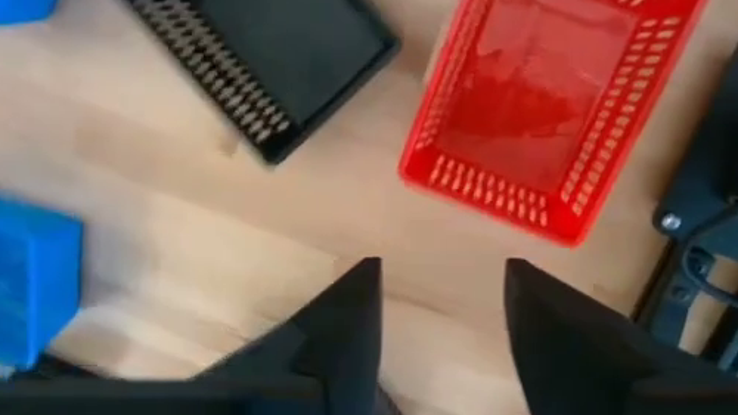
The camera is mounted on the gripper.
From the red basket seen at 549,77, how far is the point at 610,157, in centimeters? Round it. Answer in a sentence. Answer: Taking depth into account, the red basket seen at 549,77 and the point at 610,157 are 7 centimeters apart.
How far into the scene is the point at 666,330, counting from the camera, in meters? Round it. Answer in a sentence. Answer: Relative to the camera, the point at 666,330 sits at a depth of 0.30 meters.
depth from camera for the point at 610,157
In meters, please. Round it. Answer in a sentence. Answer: From the viewpoint of this photo, the point at 610,157 is 0.25 meters away.
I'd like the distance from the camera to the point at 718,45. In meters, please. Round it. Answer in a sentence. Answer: In this image, the depth of the point at 718,45 is roughly 0.27 meters.
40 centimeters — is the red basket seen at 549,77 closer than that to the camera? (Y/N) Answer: Y
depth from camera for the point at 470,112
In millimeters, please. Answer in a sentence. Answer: Looking through the camera, the point at 470,112 is about 308 millimeters away.
